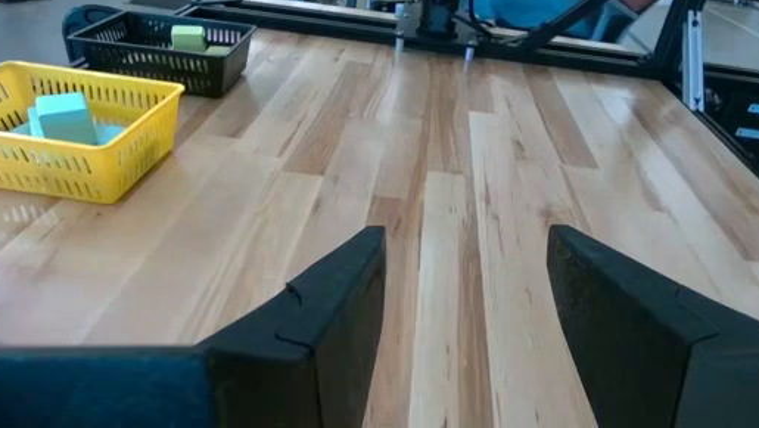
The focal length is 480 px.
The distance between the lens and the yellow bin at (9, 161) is 32.3 cm.
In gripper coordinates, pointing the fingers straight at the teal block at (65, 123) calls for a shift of 27.1 cm to the left and 3.0 cm down.
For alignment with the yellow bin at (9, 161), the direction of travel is left.
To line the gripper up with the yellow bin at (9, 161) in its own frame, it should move 30.0 cm to the left and 5.2 cm down.
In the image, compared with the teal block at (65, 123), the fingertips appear lower.
